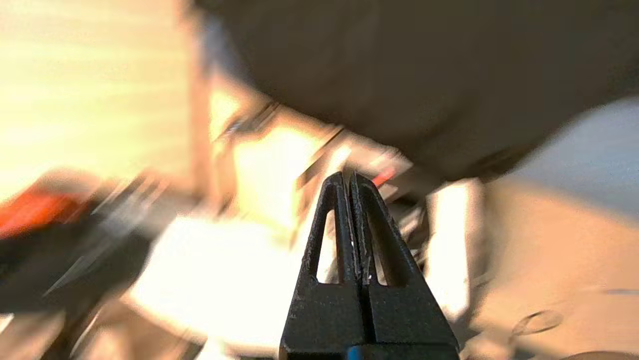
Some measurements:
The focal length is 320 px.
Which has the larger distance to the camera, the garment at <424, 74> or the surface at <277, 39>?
The surface at <277, 39> is more distant.
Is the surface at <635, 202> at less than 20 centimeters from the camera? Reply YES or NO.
NO.
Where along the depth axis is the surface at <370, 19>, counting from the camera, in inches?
About 15.9 inches.
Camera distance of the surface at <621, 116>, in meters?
Around 0.288 meters.
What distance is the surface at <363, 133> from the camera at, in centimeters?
Around 46.3 centimeters.
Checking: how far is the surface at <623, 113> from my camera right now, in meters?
That's 0.287 meters.
